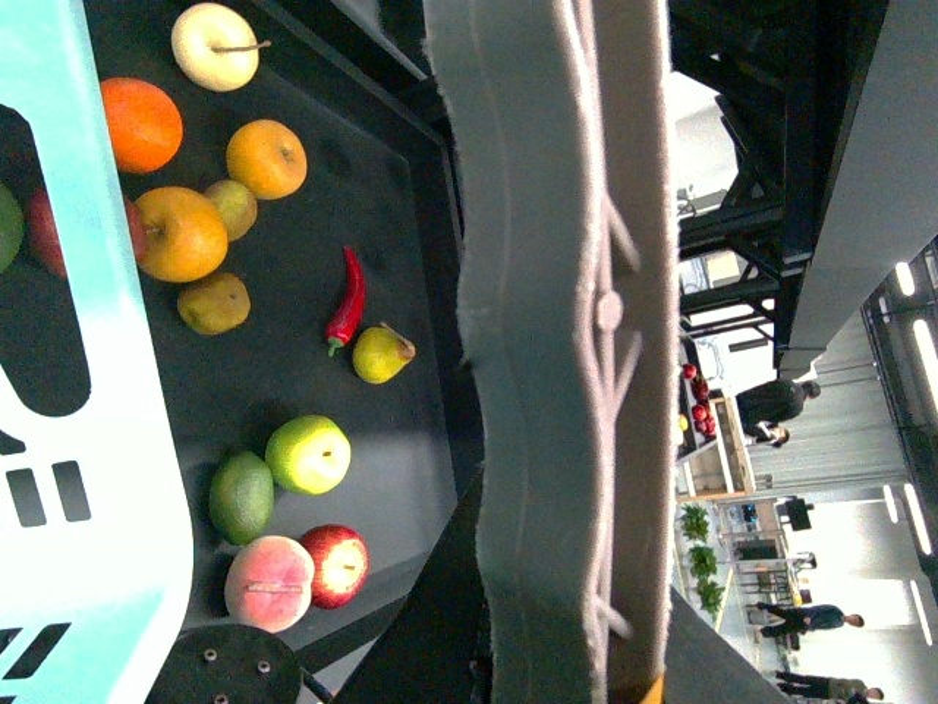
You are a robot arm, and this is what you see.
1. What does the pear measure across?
75 mm
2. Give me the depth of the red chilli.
750 mm
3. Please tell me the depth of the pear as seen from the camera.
742 mm
